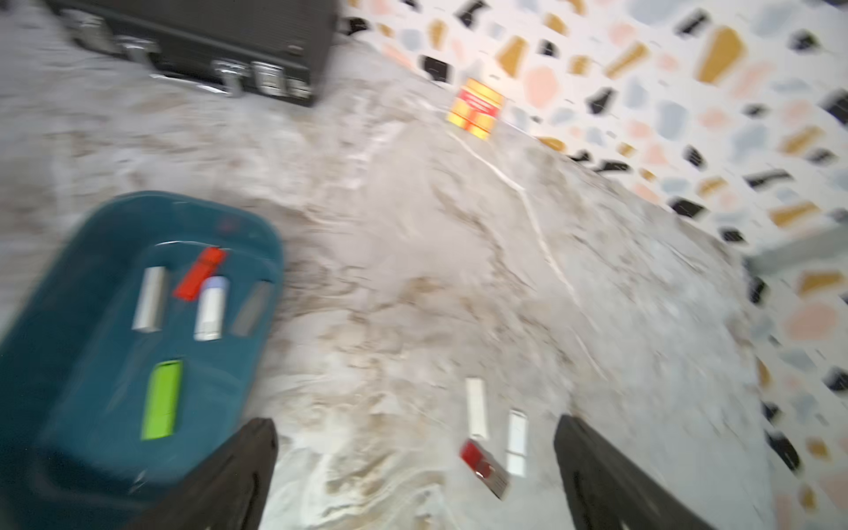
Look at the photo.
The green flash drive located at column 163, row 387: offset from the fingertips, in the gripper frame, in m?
The hand-frame displacement from the fingertips to the green flash drive located at column 163, row 387 is 0.234 m to the left, 0.128 m down and 0.131 m forward.
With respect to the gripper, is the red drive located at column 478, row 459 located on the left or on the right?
Right, judging by the image.
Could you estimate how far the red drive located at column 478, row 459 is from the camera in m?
The red drive located at column 478, row 459 sits about 0.308 m away.
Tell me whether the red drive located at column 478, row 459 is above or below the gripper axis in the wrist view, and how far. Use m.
Roughly 0.218 m down.
